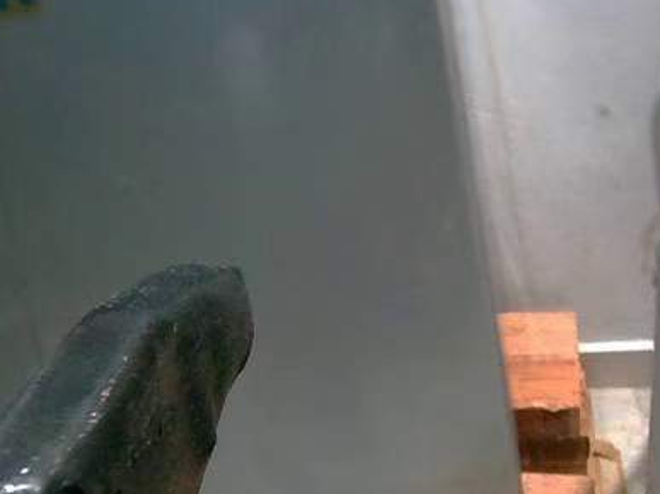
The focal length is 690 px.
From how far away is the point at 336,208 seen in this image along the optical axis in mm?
487

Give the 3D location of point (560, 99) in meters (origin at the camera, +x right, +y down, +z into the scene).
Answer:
(0.301, -0.194, 0.875)

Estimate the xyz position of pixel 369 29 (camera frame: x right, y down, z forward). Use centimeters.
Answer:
(2.4, -13.3, 42.1)

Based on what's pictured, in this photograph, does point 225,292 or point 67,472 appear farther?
point 225,292

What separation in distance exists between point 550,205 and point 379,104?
57.9 centimetres

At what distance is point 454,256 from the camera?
1.645ft

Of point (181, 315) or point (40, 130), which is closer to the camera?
point (181, 315)

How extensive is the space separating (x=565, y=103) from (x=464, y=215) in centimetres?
47.6

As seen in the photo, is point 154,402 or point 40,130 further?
point 40,130

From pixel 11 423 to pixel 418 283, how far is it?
0.46m

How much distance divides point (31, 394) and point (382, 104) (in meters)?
0.40

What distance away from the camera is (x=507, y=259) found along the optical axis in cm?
101.3

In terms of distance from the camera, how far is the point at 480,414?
598mm

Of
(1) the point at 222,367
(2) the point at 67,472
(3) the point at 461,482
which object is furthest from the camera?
(3) the point at 461,482

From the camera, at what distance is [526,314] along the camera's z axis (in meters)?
1.01

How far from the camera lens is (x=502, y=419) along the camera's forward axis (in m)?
0.60

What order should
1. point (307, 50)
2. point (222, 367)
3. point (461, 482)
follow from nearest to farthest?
1. point (222, 367)
2. point (307, 50)
3. point (461, 482)

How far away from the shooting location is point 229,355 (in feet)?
0.32

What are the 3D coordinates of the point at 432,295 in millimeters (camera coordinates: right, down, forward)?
(78, 38, 522)

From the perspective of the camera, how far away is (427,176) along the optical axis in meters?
0.47

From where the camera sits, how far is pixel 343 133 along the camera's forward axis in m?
0.46

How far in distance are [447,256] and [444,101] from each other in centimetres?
12.0

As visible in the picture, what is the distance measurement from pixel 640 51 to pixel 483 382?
507 millimetres
